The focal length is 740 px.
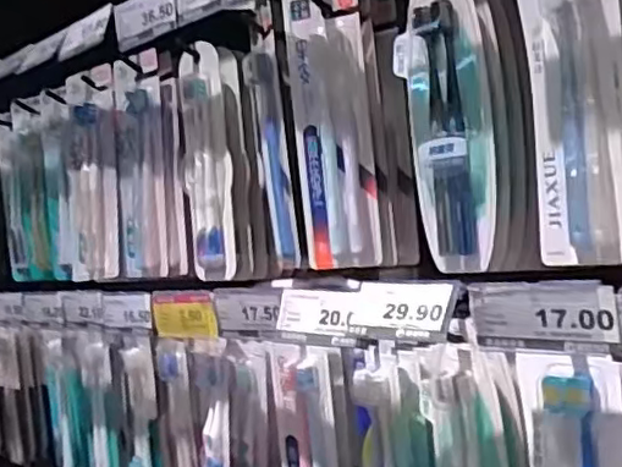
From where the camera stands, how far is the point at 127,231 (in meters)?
0.807

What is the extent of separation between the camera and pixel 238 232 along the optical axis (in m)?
0.728

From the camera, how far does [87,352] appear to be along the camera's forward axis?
0.908 meters

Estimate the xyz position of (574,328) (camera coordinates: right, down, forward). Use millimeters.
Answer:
(153, 55, 434)

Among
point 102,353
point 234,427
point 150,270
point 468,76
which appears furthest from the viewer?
point 102,353

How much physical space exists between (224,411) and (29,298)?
0.347 meters

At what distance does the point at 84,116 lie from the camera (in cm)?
83.4

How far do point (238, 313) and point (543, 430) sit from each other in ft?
0.839

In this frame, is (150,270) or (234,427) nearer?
(234,427)

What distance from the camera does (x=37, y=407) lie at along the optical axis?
1.100 meters

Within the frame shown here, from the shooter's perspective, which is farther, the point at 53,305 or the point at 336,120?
the point at 53,305

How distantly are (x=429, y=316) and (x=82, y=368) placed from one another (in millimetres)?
604

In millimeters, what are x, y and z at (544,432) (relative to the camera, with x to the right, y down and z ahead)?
(157, 134, 501)

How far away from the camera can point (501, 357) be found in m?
0.531

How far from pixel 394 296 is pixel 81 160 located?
0.488m

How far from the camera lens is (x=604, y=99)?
1.619ft

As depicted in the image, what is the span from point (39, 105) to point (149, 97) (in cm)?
22.2

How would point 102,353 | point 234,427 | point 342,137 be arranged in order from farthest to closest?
point 102,353 > point 234,427 > point 342,137

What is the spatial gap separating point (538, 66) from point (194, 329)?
0.362 m

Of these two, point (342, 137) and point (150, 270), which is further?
point (150, 270)

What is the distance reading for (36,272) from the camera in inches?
38.21

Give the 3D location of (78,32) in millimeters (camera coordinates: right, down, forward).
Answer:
(-237, -205, 749)

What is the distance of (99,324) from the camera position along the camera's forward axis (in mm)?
772
